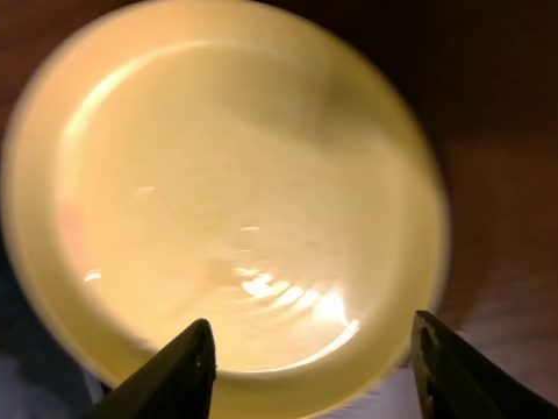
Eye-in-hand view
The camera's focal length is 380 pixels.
- Distance the end effector must still advance to come level with the yellow plate at (221, 197) (cm)?
- Approx. 8.3 cm.
- Along the hand's up/down axis, how far is the yellow plate at (221, 197) from the gripper's pointing line (cm)?
- Around 0.6 cm up, I think.
- is the yellow plate at (221, 197) on the gripper's right side
- no
